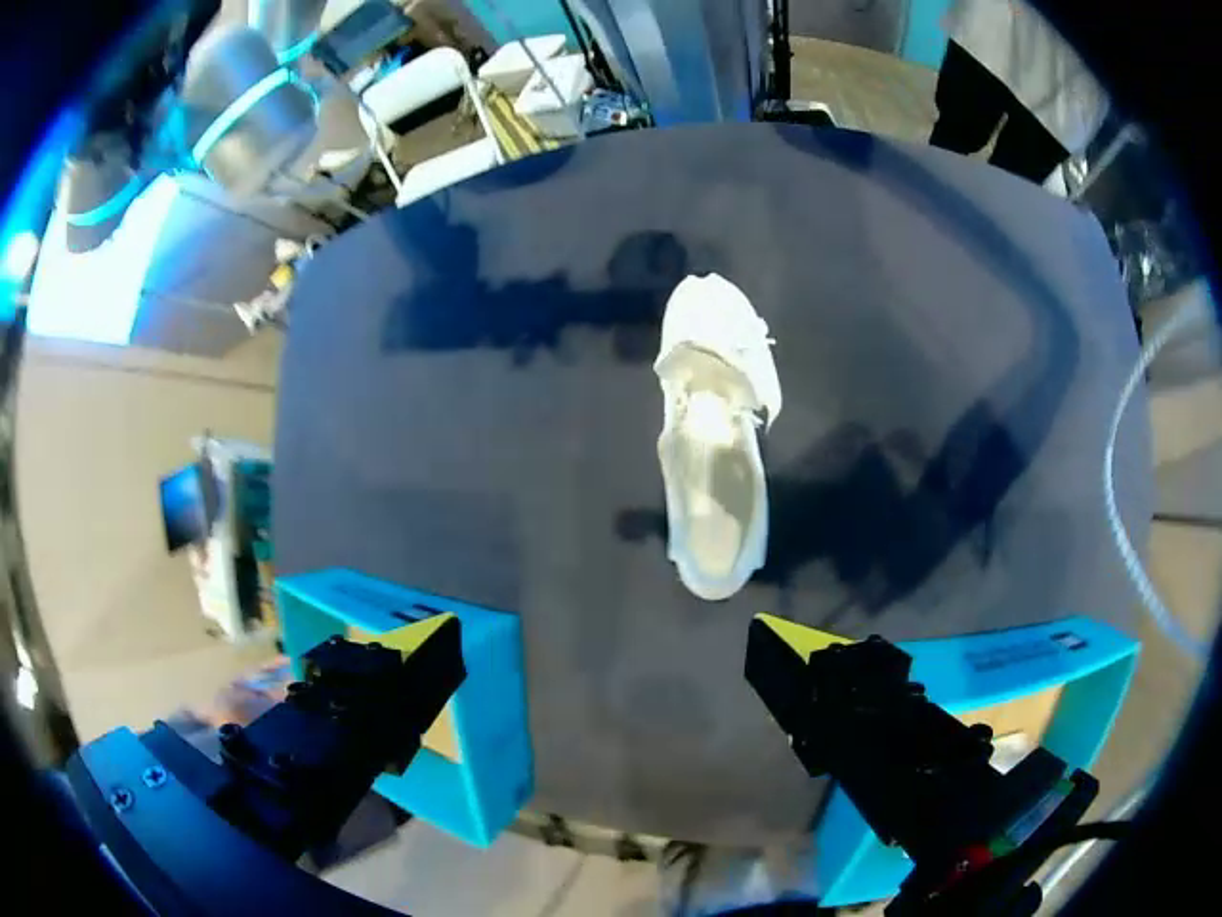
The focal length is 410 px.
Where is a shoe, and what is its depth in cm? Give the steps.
Position in the image: (711, 461)
Edge pixels: (657, 440), (760, 435)
Size in the image = √((760 - 657)² + (440 - 435)²) = 103 px
Actual size ≈ 7.5 cm
Depth = focal length × actual size / size in the image = 410 × 7.5 / 103 = 29.9 cm
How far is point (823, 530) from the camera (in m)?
0.349
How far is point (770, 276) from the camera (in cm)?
36.7
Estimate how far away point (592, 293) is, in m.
0.429
